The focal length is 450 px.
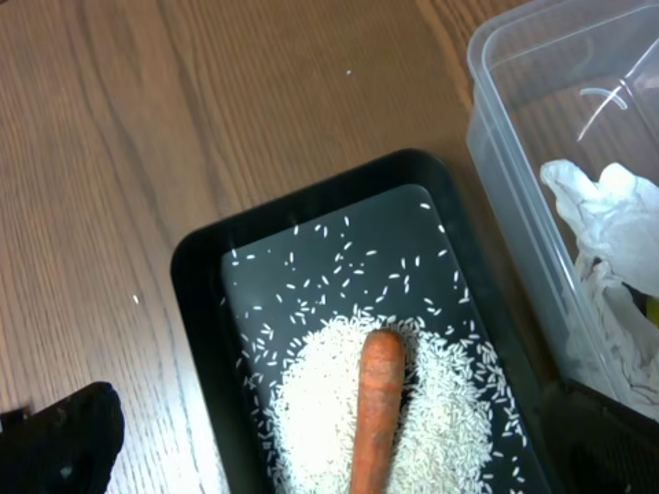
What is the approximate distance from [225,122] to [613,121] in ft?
0.90

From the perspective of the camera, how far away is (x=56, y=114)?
36.9 centimetres

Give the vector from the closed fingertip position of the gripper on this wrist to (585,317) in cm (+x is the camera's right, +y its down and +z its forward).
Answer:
(11.4, -0.3, 10.1)

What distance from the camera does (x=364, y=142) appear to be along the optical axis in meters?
0.32

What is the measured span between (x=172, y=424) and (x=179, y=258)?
0.402 ft

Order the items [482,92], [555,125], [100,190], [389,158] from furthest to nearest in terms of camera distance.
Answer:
[100,190], [555,125], [389,158], [482,92]

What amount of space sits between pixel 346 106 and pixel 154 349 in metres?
0.23

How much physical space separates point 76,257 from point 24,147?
111 mm

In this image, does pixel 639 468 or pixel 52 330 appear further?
pixel 52 330

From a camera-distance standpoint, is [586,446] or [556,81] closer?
[586,446]

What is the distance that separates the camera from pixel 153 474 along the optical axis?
1.017 feet

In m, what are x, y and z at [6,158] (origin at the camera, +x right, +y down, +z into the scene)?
(-0.273, -0.075, 0.371)

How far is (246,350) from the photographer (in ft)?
1.01

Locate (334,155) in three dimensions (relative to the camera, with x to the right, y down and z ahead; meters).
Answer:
(0.003, -0.066, 0.324)

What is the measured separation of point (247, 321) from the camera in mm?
312

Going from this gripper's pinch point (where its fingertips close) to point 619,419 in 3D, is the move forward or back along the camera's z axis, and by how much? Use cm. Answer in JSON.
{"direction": "back", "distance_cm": 2.4}

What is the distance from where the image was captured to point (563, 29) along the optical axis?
237 mm

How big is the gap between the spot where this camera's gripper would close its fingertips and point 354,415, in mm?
211

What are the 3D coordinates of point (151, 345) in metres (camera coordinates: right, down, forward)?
(-0.130, 0.072, 0.325)

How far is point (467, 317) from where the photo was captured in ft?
0.95

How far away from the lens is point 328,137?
327 mm

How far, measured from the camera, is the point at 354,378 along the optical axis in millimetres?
294

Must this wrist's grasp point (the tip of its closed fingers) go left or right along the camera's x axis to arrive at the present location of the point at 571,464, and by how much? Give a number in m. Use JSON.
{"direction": "right", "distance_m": 0.046}

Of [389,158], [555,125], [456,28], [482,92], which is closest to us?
[482,92]

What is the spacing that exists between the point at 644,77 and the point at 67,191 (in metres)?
0.42

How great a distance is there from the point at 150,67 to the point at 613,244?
357 mm

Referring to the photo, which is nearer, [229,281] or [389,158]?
[389,158]
